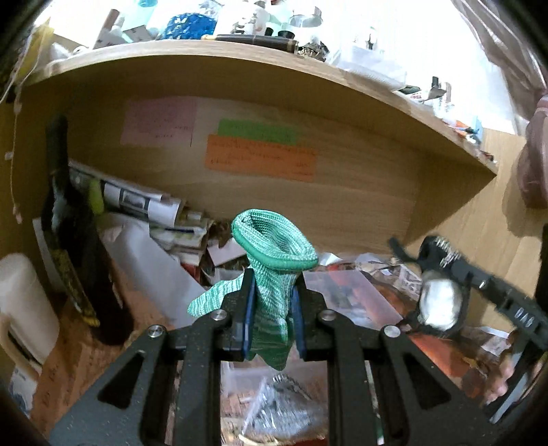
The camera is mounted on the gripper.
**Find the depth of the green knitted sock at (274, 250). Use cm. Leave out the unit.**
10.2

**Find the depth of the wooden shelf at (274, 65). Use cm. Leave out the unit.**
13.0

**Find the depth of the surface at (154, 209). Use cm. Leave out the unit.**
23.6

**Find the depth of the crinkled foil packet at (284, 401). Use cm. Leave out the unit.**
15.4

**Find the depth of the surface at (229, 269). Use cm. Leave out the unit.**
35.5

